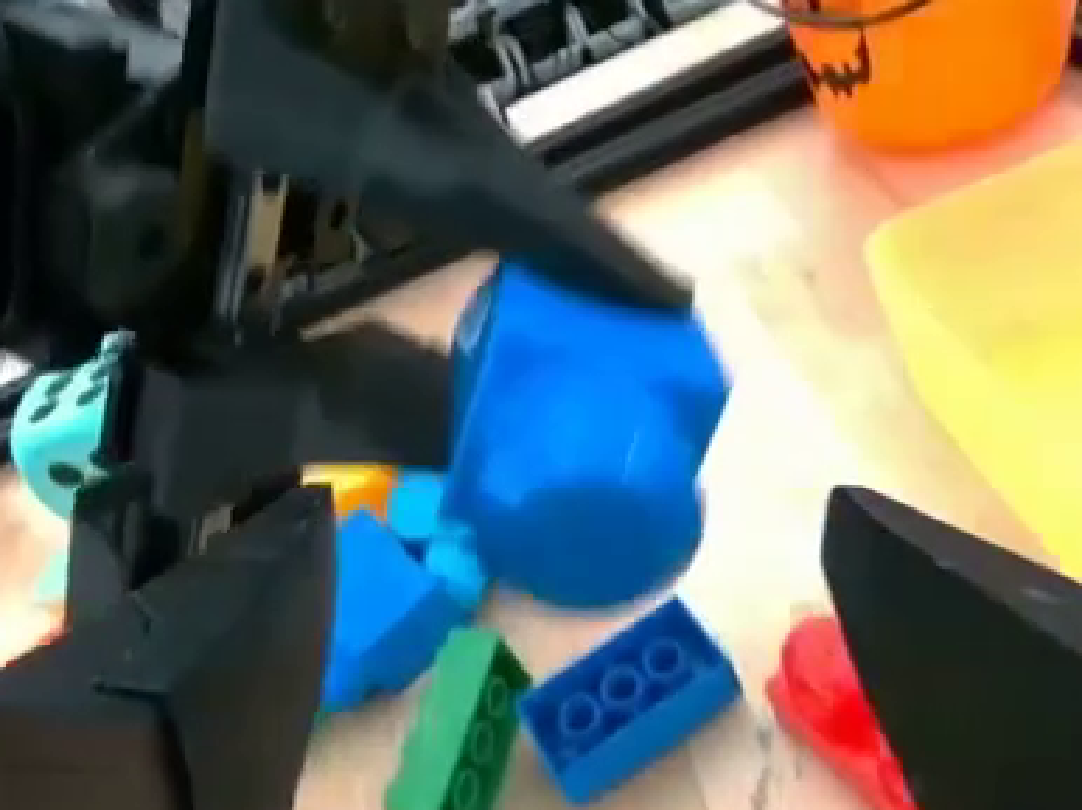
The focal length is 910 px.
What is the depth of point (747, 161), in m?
0.499
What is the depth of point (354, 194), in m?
0.145
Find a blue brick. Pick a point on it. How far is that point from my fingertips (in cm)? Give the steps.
Where the fingertips would meet: at (591, 523), depth ≈ 10.9 cm
Blue brick: at (640, 696), depth ≈ 27.3 cm
Forward = object depth − fingertip depth = 27.3 − 10.9 = 16.4 cm
Right of the fingertips ≈ 3.1 cm
Down from the fingertips ≈ 8.1 cm
Distance = √(forward² + right² + down²) = √(16.4² + 3.1² + 8.1²) = 18.6 cm
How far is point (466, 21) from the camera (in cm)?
197.2
